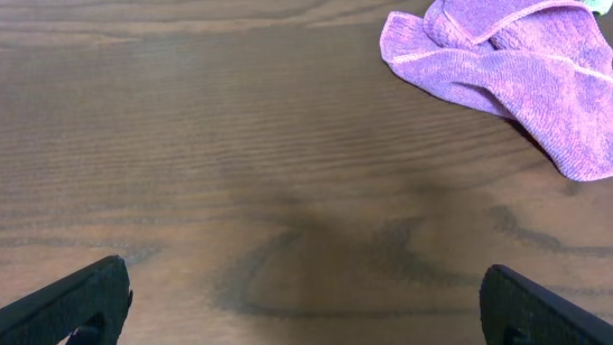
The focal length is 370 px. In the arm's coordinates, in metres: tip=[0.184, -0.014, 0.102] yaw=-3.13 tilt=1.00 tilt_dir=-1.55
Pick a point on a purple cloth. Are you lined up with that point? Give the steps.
Purple cloth: pixel (505, 52)
Spot straight below the gripper: (305, 339)
Offset right in the image ~ 0.134 m
Offset up in the image ~ 0.169 m
Image right, in the arm's axes = (cos(yaw), sin(yaw)) = (cos(-3.13), sin(-3.13)) = (-1.000, -0.012)
Image up, in the arm's axes = (-sin(yaw), cos(yaw)) = (0.012, -1.000)
Move = offset right * image right + offset up * image up = 0.134 * (-1.000, -0.012) + 0.169 * (0.012, -1.000) = (-0.132, -0.171) m
Goal = tip + move = (0.184, -0.014) + (-0.132, -0.171) = (0.052, -0.185) m
Length of the move = sqrt((-0.132)**2 + (-0.171)**2) = 0.216 m
Lined up (within 0.02 m)? 0.216 >= 0.02, so no
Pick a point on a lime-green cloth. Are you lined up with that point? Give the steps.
Lime-green cloth: pixel (598, 0)
Spot straight below the gripper: (305, 339)
Offset right in the image ~ 0.257 m
Offset up in the image ~ 0.268 m
Image right, in the arm's axes = (cos(yaw), sin(yaw)) = (cos(-3.13), sin(-3.13)) = (-1.000, -0.012)
Image up, in the arm's axes = (-sin(yaw), cos(yaw)) = (0.012, -1.000)
Move = offset right * image right + offset up * image up = 0.257 * (-1.000, -0.012) + 0.268 * (0.012, -1.000) = (-0.254, -0.271) m
Goal = tip + move = (0.184, -0.014) + (-0.254, -0.271) = (-0.070, -0.285) m
Length of the move = sqrt((-0.254)**2 + (-0.271)**2) = 0.371 m
Lined up (within 0.02 m)? 0.371 >= 0.02, so no
